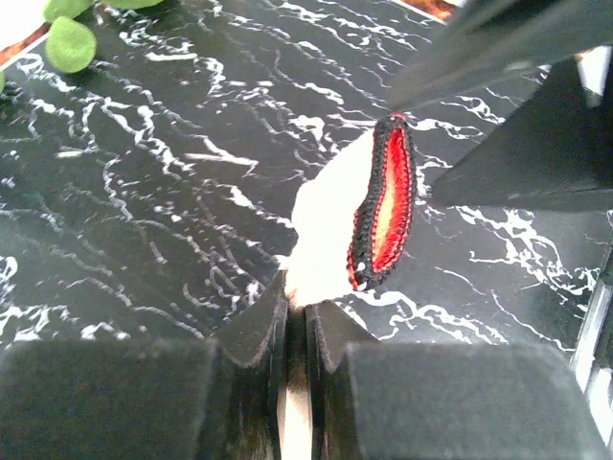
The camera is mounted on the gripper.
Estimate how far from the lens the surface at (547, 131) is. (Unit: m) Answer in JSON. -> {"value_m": 0.182}
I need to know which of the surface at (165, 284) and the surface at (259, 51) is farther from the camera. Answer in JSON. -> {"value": "surface at (259, 51)"}
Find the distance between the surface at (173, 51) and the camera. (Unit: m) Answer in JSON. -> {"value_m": 0.480}
